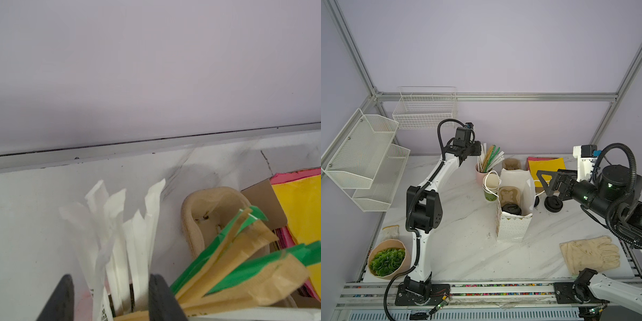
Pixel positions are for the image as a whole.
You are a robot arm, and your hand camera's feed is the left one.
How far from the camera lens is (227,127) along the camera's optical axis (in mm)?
475

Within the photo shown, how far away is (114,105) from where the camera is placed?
296 mm

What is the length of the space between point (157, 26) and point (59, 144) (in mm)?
206

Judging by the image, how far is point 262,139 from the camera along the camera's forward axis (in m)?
0.495

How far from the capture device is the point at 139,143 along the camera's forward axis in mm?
393

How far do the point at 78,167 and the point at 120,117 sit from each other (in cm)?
9.1

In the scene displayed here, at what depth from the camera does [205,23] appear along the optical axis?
0.775 ft

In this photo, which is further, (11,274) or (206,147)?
(206,147)

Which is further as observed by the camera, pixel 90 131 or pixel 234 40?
pixel 90 131

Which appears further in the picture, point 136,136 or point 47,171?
point 136,136

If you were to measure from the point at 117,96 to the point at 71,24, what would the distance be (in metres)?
0.108

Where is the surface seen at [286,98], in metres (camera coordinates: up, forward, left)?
(0.100, 0.451, -0.209)

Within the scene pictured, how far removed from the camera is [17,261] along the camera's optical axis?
247mm

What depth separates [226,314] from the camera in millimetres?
172

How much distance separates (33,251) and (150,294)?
223 millimetres

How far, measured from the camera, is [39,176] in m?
0.295

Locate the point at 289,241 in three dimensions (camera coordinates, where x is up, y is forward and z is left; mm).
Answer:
(-101, 357, -167)

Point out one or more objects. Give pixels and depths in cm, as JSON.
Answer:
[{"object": "empty carrier", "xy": [212, 210], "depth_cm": 34.7}]
